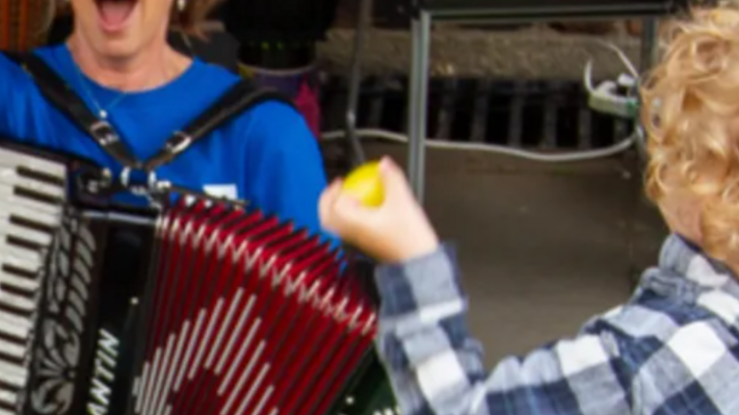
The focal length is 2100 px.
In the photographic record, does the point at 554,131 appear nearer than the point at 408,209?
No

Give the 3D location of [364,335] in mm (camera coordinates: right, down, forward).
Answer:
(-5, 125, 2051)

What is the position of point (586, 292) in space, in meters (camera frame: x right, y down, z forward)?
(0.37, 0.15, 3.62)

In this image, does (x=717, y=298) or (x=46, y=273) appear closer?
(x=717, y=298)

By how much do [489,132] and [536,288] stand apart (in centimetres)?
64

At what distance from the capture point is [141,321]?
2124 millimetres

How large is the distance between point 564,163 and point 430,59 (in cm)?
39

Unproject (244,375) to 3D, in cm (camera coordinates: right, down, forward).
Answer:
(-13, 17, 212)

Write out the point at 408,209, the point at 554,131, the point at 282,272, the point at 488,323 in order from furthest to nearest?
1. the point at 554,131
2. the point at 488,323
3. the point at 282,272
4. the point at 408,209

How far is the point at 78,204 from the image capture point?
207 cm

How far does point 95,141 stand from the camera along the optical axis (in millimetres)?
2309

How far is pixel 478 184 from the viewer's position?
402 centimetres

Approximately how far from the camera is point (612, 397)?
1.73 metres

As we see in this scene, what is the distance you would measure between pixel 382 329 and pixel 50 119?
2.38 feet

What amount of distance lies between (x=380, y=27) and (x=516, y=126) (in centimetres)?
37

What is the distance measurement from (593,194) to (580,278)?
14.2 inches

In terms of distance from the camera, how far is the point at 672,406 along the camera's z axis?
1745 mm

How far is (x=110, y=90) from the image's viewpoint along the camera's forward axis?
2413mm

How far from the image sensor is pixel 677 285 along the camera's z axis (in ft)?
5.83

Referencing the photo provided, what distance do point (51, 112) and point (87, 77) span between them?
8cm

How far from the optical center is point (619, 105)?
408 centimetres

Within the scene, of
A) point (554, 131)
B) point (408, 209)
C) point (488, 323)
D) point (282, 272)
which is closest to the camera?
point (408, 209)
